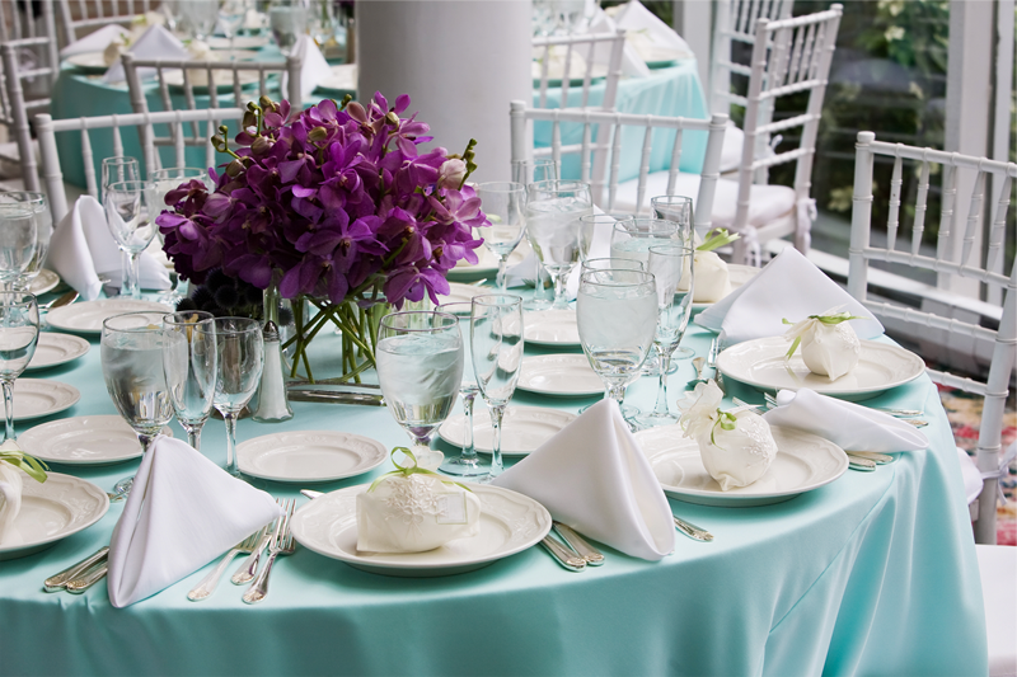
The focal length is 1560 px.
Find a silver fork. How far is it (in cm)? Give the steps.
Pixel: (273, 551)
Edges: (252, 603), (295, 501)
Size in pixels = √((295 - 252)² + (603 - 501)²) = 111 px
Real size ≈ 11.1 cm
Depth = focal length × real size / size in pixels = 1560 × 11.1 / 111 = 156.0 cm
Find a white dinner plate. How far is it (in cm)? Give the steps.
Pixel: (449, 558)
Edges: (294, 535), (548, 530)
Size in pixels = √((548 - 294)² + (535 - 530)²) = 254 px
Real size ≈ 25.3 cm
Depth = focal length × real size / size in pixels = 1560 × 25.3 / 254 = 155.4 cm
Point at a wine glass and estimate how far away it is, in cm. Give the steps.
Pixel: (496, 358)
Edges: (492, 479), (497, 295)
Size in pixels = √((497 - 492)² + (479 - 295)²) = 184 px
Real size ≈ 19.4 cm
Depth = focal length × real size / size in pixels = 1560 × 19.4 / 184 = 164.5 cm
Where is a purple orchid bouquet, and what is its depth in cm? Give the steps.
Pixel: (329, 214)
Edges: (159, 216), (484, 216)
Size in pixels = 484 - 159 = 325 px
Real size ≈ 38.0 cm
Depth = focal length × real size / size in pixels = 1560 × 38.0 / 325 = 182.4 cm
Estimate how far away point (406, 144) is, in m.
1.831
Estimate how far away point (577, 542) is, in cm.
156.5
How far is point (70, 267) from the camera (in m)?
2.412
